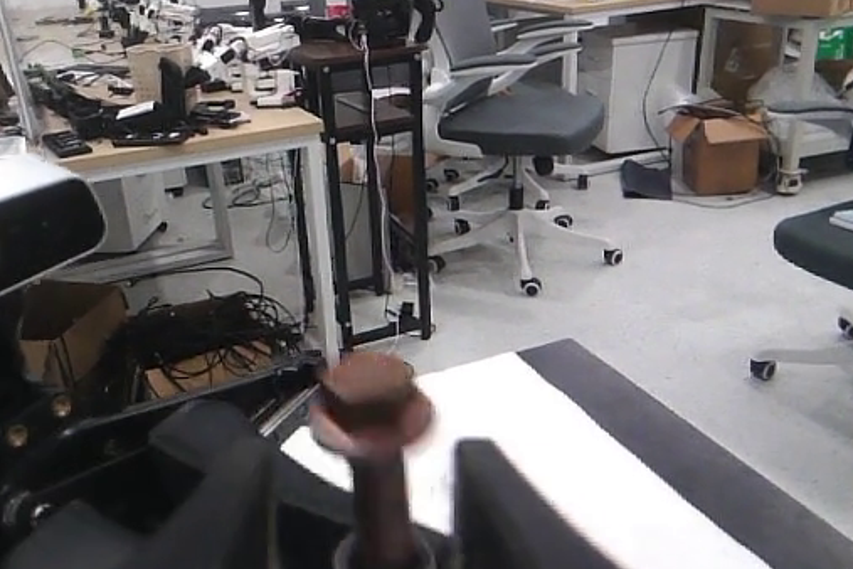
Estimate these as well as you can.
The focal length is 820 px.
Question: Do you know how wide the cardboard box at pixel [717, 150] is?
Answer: ~1.1 ft

